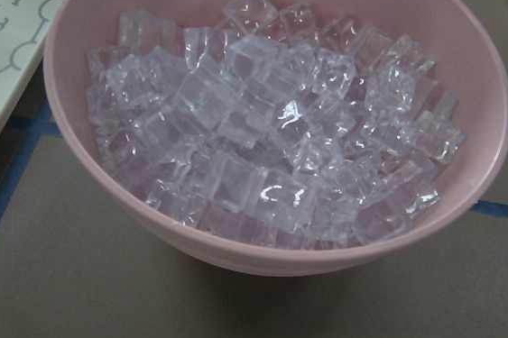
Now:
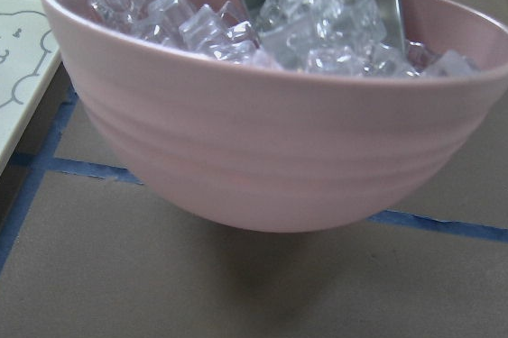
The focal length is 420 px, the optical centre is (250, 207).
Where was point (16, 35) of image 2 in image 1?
[15, 4]
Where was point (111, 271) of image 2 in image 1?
[101, 229]
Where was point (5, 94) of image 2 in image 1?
[4, 60]
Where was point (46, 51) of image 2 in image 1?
[44, 20]
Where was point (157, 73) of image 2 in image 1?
moved
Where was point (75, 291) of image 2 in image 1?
[67, 246]
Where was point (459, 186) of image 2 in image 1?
hidden
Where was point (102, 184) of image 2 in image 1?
hidden
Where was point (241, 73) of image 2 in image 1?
moved
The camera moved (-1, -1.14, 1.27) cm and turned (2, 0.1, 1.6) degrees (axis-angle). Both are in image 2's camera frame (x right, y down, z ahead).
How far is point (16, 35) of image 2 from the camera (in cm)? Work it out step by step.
Same point in image 1: (15, 4)
Lens distortion: small
Without the rotation = (15, 4) rotated by (-2, -0.1, -1.6) degrees = (12, 28)
Shift in y = 28 − 35 = -7 px, too small to triangulate
Depth by eye ≈ 30.4 cm
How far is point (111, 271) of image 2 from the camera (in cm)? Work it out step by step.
Same point in image 1: (101, 229)
Lens distortion: small
Without the rotation = (101, 229) rotated by (-2, -0.1, -1.6) degrees = (101, 248)
Shift in y = 248 − 271 = -23 px
Pixels from centre = 248 − 207 = 41 px
Depth = (focal length × move down − pixels from centre × move ahead) ÷ shift = (420 × (-1.14) − 41 × 1.27) ÷ (-23) = (-478.8 − 52.07) ÷ (-23) = -530.87 ÷ (-23) = 23.1 cm
